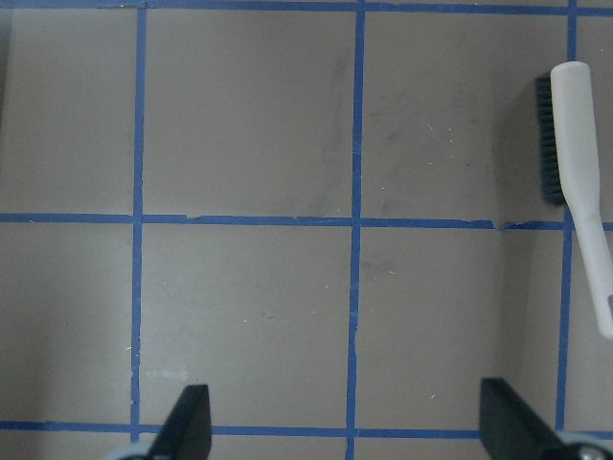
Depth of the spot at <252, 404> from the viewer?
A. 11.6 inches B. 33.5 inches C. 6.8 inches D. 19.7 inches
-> D
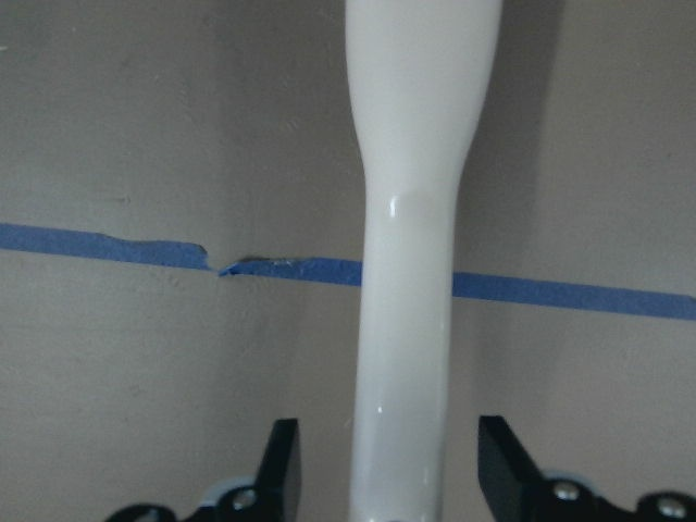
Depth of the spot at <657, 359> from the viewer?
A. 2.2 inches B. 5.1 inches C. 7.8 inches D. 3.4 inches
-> C
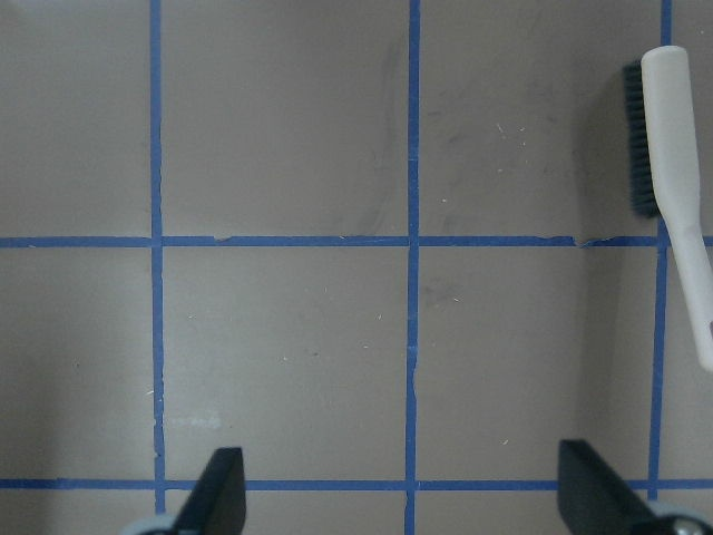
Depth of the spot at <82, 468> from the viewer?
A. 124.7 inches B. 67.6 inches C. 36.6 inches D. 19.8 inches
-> D
